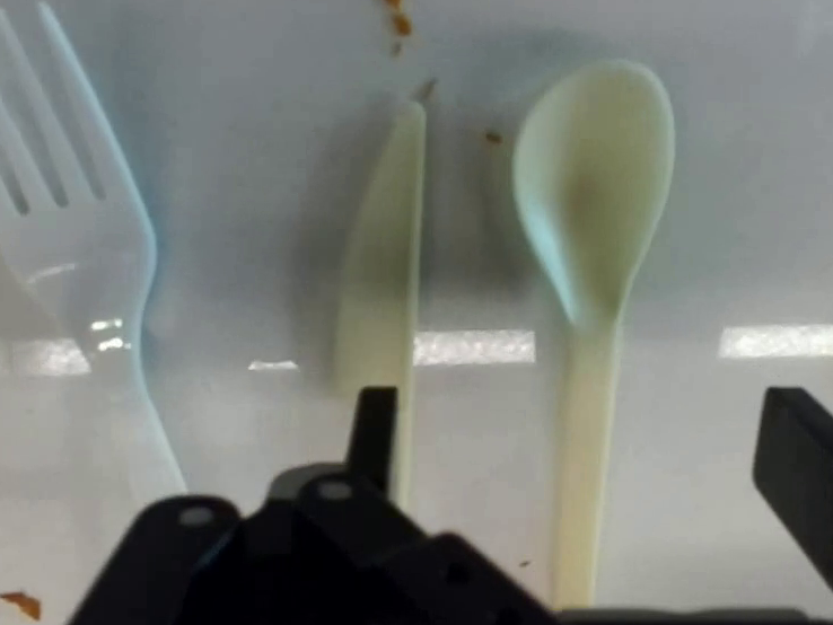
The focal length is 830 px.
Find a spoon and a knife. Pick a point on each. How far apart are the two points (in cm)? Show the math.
Spoon: at (594, 335), depth ≈ 19.0 cm
Knife: at (386, 290), depth ≈ 17.6 cm
Difference in the image plane ≈ 4.8 cm
Depth difference = 19.0 - 17.6 = 1.4 cm
Distance = √(difference in the image plane² + depth difference²) = √(4.8² + 1.4²) = 5.0 cm
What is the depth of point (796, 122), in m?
0.188
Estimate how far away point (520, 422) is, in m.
0.196
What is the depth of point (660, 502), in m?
0.214
